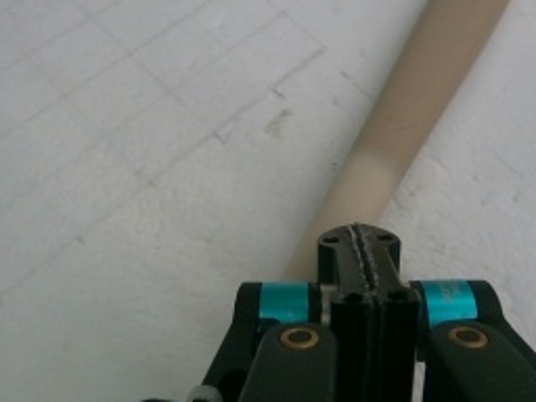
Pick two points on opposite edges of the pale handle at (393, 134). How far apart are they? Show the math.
Real size ~ 1.8 cm
Endpoints: (367, 119), (418, 149)
Size in the image = sqrt((418 - 367)**2 + (149 - 119)**2) = 59 px
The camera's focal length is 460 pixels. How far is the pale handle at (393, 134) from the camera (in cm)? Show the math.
Depth = focal length * real size / size in the image = 460 * 1.8 / 59 = 14.0 cm
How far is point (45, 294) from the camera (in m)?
0.113
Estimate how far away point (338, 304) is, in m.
0.077
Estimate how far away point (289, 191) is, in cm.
13.0
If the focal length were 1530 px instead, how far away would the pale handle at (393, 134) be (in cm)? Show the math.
Depth = focal length * real size / size in the image = 1530 * 1.8 / 59 = 46.7 cm
